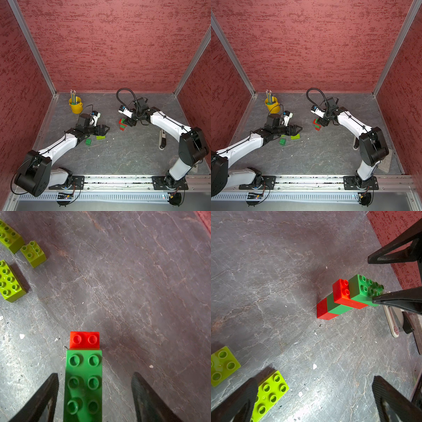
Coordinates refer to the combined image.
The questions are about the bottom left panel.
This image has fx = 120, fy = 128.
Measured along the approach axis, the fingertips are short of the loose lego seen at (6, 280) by 14 centimetres.
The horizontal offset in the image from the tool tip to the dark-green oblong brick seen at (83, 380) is 1 centimetre to the left.
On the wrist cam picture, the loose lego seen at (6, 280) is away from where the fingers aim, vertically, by 4 centimetres up.
